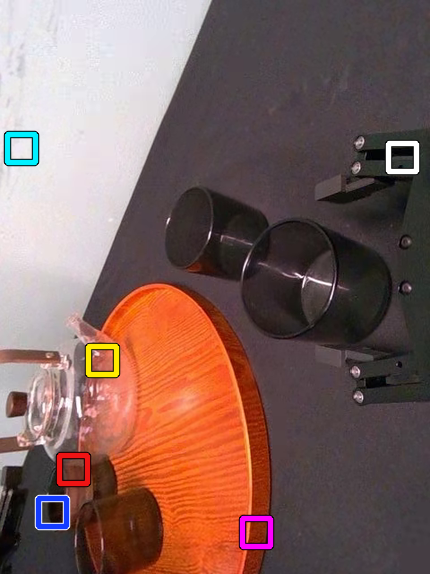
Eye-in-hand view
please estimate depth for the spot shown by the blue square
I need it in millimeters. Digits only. 403
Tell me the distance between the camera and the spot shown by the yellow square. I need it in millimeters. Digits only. 378
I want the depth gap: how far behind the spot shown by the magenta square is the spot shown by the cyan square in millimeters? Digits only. 185
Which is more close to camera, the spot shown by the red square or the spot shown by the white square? spot shown by the white square
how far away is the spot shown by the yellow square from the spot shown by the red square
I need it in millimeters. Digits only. 128
